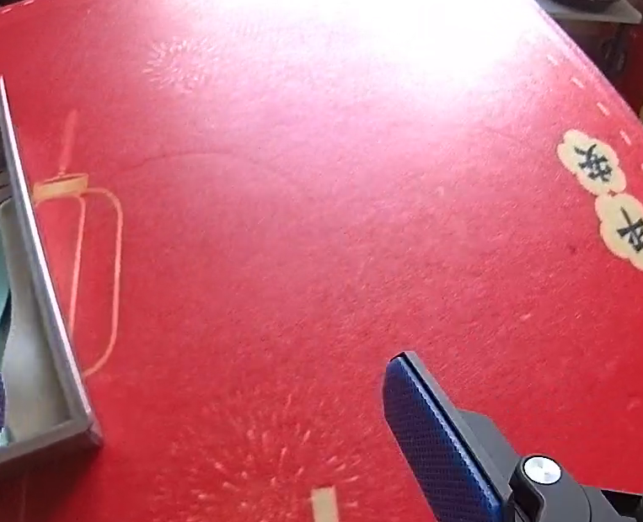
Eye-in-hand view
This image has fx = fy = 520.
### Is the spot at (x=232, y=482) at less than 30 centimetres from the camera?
yes

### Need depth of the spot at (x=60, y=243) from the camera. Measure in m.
About 0.275 metres from the camera.

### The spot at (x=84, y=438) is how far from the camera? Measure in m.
I'd say 0.198 metres.

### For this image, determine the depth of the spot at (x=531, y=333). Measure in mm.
Close to 250 millimetres.

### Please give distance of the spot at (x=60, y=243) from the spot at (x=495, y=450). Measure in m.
About 0.266 metres, straight-line.

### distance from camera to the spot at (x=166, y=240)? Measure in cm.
Close to 27.8 centimetres.

